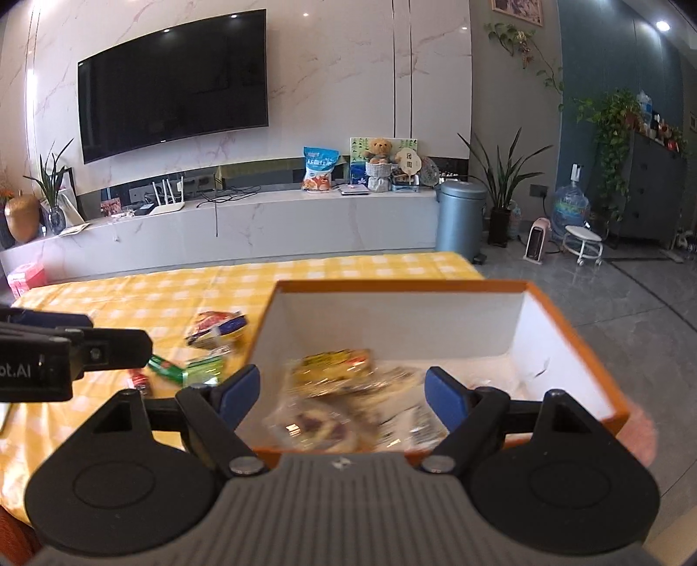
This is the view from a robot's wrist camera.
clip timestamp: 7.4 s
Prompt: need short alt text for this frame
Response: Gripper facing an open box of packets in a living room

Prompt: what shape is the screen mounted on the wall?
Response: It's a wide rectangle.

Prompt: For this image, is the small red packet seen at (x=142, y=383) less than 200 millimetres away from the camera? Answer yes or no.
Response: no

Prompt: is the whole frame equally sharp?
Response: No, the packets and nearby items look soft and blurry while the far side of the room is fairly sharp.

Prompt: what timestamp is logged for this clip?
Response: 7.4 s

